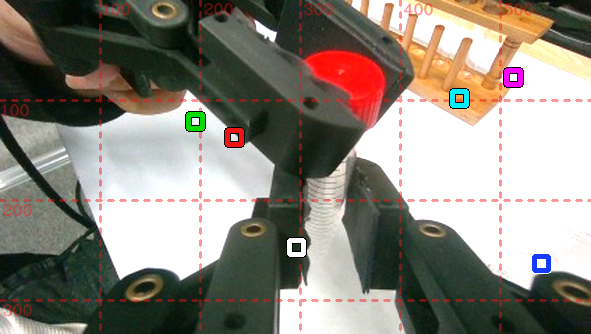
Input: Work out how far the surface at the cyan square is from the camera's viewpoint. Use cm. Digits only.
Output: 31.1
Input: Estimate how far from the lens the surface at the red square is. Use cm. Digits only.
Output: 30.2
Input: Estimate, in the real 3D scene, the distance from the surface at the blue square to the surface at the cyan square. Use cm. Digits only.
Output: 20.2
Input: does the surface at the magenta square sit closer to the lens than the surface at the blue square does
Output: no
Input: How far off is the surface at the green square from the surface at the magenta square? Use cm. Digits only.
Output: 36.8
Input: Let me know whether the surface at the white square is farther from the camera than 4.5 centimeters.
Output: yes
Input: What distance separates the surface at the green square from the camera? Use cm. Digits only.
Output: 31.6
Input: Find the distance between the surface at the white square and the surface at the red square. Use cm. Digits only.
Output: 24.0
